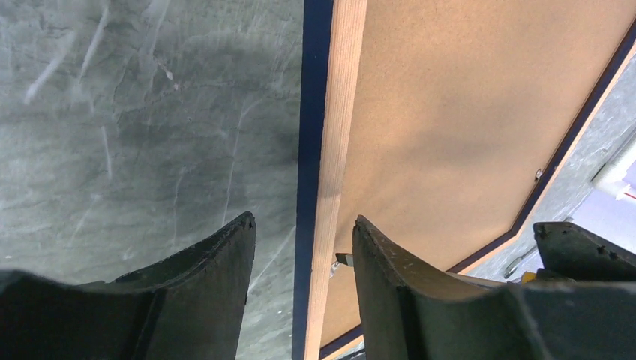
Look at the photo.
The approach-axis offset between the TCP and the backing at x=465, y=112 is 3.3in.
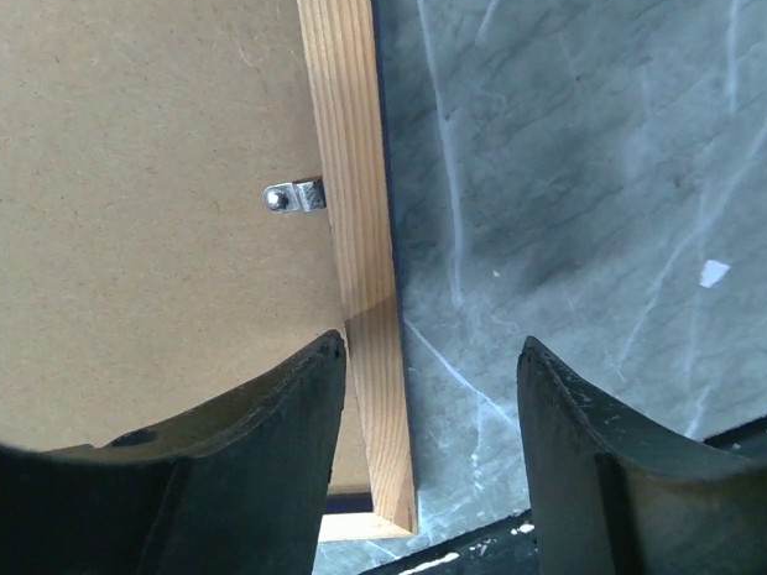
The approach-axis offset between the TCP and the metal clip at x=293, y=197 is 1.1in.
